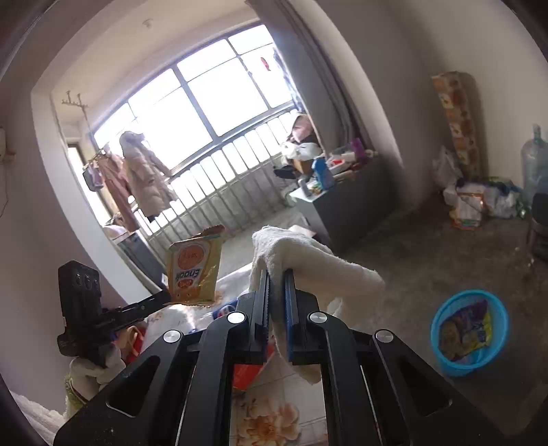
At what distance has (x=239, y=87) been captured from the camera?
2130mm

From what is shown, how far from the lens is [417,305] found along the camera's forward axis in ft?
2.27

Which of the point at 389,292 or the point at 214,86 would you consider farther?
the point at 214,86

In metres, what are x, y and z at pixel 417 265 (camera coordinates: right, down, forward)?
(0.672, 0.186, 0.860)

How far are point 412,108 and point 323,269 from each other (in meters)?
1.43

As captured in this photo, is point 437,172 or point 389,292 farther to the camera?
point 437,172

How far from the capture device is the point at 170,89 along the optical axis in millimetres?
1906

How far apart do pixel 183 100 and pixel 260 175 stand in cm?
137.9

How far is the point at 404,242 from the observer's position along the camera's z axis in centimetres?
103.9

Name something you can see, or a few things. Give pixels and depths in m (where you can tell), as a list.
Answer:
- cloth (308, 268): 0.123 m
- blue basket (469, 331)

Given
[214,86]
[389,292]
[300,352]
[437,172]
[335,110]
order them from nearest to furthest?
1. [300,352]
2. [389,292]
3. [437,172]
4. [335,110]
5. [214,86]

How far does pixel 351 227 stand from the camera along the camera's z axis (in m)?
1.24

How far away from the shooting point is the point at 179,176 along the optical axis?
2.21 meters

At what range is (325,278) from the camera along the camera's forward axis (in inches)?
4.85

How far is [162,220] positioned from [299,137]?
190.3 cm

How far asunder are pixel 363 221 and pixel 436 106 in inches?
40.63

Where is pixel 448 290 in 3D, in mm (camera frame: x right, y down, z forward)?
(705, 263, 644)

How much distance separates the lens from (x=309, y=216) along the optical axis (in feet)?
4.29
